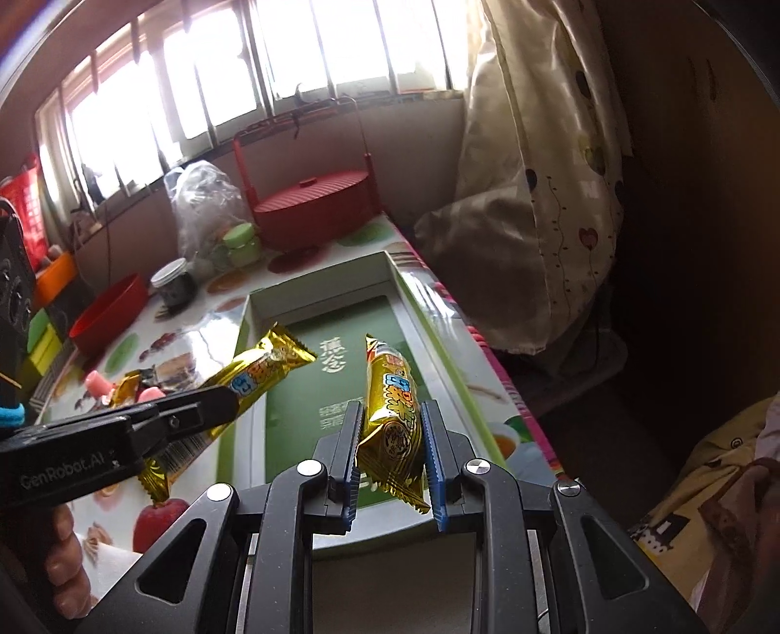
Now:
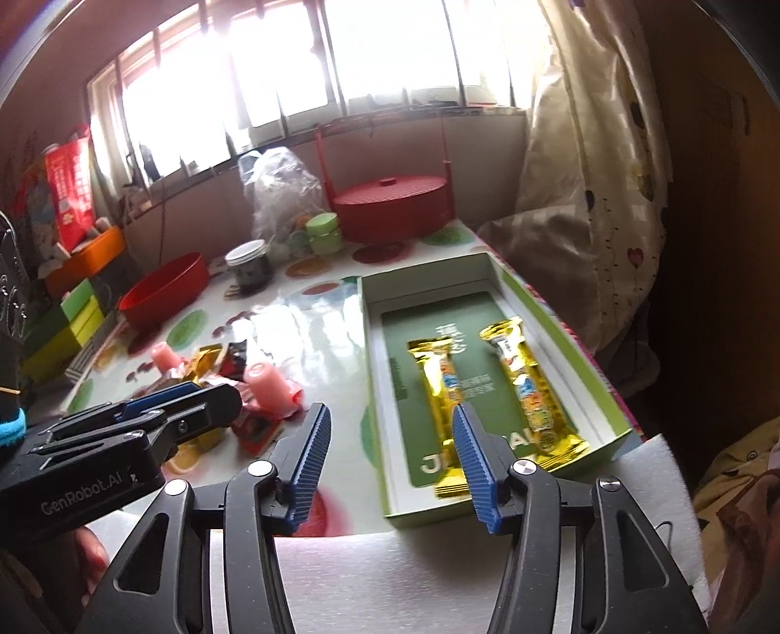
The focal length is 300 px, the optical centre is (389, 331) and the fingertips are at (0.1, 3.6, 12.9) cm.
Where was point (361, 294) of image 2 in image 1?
[246, 310]
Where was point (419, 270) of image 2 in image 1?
[318, 277]
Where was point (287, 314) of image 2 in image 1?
[199, 335]
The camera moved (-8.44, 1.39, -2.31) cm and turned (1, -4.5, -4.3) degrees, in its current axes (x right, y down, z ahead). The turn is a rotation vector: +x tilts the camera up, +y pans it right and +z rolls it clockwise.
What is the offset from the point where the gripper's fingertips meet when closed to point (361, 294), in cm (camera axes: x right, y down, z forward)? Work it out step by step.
Same point in image 1: (246, 310)
Lens distortion: too large to triangulate
Depth by eye ≈ 29.0 cm
Right of the camera = (x − centre x) × depth / focal length = (361 − 389) × 29.0 / 300 = -2.7 cm
Down from the camera = (y − centre y) × depth / focal length = (294 − 331) × 29.0 / 300 = -3.6 cm
From the fingertips = (right, down, depth) − fingertips = (-2.7, -3.6, 29.0) − (0.1, 3.6, 12.9) = (-2.8, -7.2, 16.1) cm
Between the fingers? no
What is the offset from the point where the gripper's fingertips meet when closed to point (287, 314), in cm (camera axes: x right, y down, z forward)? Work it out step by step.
Same point in image 1: (199, 335)
Lens distortion: too large to triangulate
Depth by eye ≈ 35.8 cm
Right of the camera ≈ -12.6 cm
Down from the camera ≈ -2.1 cm
From the fingertips = (right, down, depth) − fingertips = (-12.6, -2.1, 35.8) − (0.1, 3.6, 12.9) = (-12.7, -5.7, 22.9) cm
Between the fingers? no
